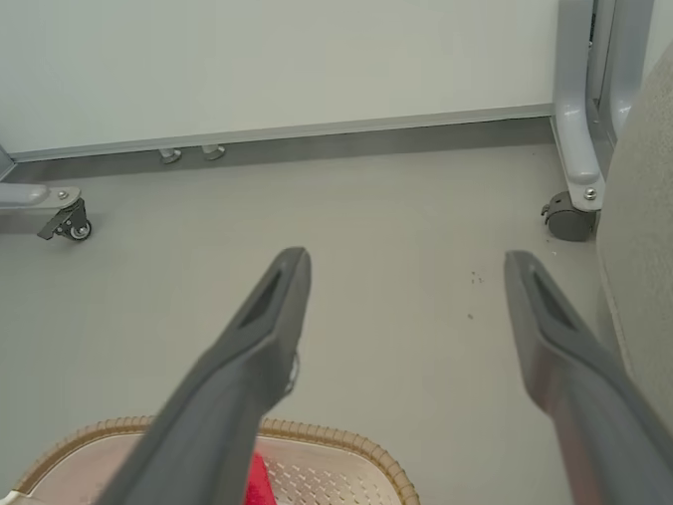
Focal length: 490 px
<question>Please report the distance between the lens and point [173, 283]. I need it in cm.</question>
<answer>approximately 69.7cm</answer>
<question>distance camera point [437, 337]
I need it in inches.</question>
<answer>approximately 21.0in</answer>
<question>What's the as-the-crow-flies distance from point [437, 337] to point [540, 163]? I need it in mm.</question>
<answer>approximately 316mm</answer>
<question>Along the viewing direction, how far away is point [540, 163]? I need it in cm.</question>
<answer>approximately 66.9cm</answer>
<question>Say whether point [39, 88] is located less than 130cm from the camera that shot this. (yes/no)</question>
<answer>yes</answer>
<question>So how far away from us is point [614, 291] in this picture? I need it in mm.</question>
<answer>approximately 359mm</answer>
